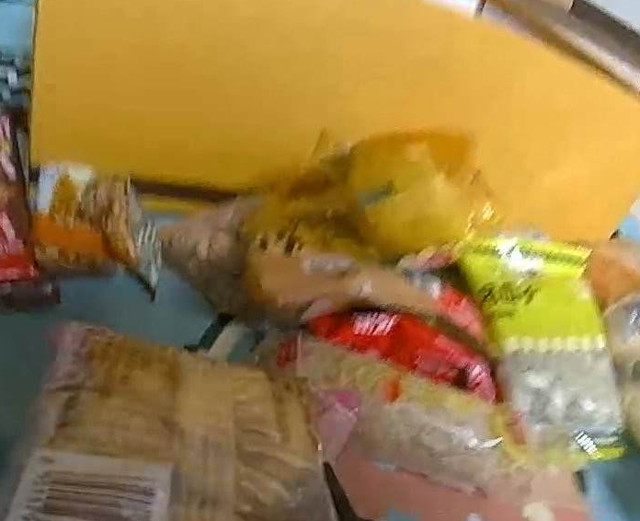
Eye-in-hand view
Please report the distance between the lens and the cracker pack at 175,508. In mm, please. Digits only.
74

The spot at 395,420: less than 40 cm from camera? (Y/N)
Y

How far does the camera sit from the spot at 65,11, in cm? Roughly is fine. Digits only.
17

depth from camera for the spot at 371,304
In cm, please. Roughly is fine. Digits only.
19

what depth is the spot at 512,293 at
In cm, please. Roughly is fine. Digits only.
24

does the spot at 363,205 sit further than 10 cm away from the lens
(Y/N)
Y

